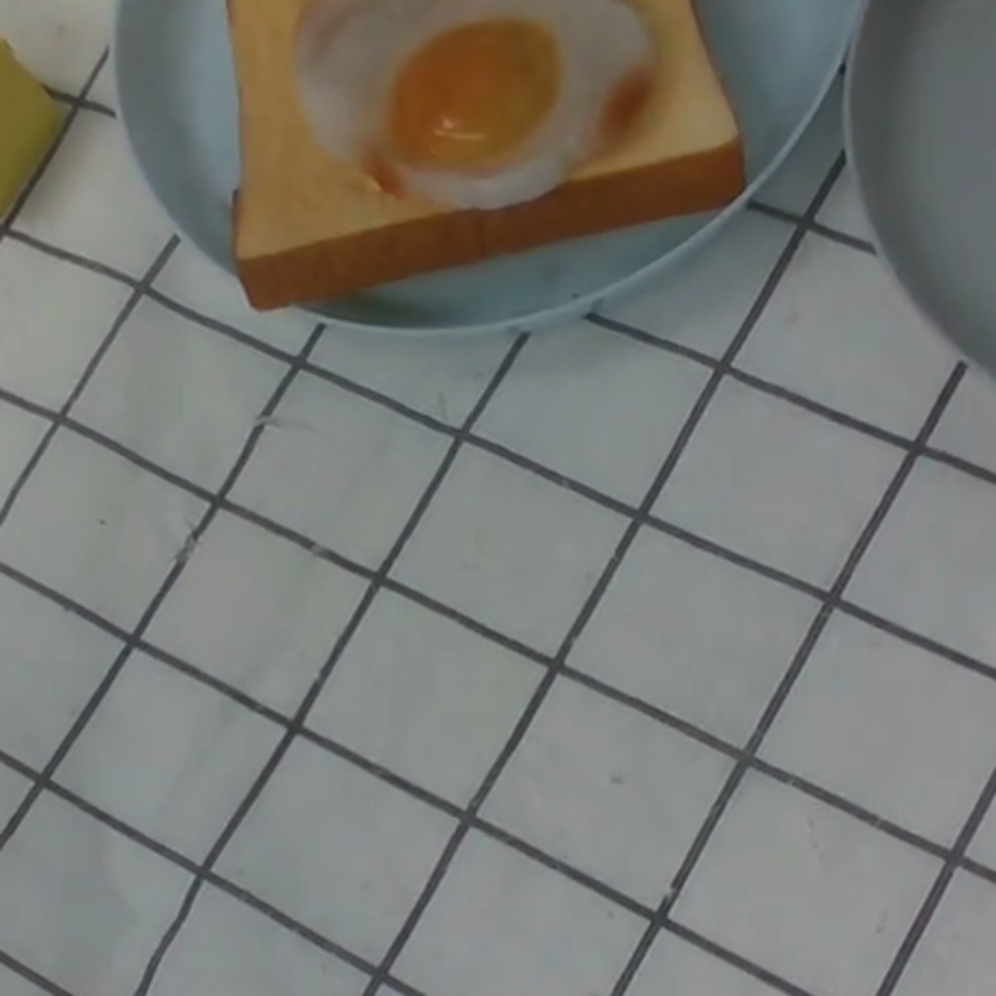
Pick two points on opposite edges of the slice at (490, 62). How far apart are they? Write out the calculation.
Actual span ≈ 10.9 cm
Opposite edges: (241, 112), (697, 21)
Span in pixels = √((697 - 241)² + (112 - 21)²) = 465 px
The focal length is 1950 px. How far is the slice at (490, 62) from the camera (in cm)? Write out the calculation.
Distance from the camera = focal length × actual span / span in pixels = 1950 × 10.9 / 465 = 45.7 cm
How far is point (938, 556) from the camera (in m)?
0.42
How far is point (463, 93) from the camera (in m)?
0.45
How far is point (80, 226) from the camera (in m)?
0.51
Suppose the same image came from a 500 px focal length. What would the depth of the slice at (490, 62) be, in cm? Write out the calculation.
Distance from the camera = focal length × actual span / span in pixels = 500 × 10.9 / 465 = 11.7 cm
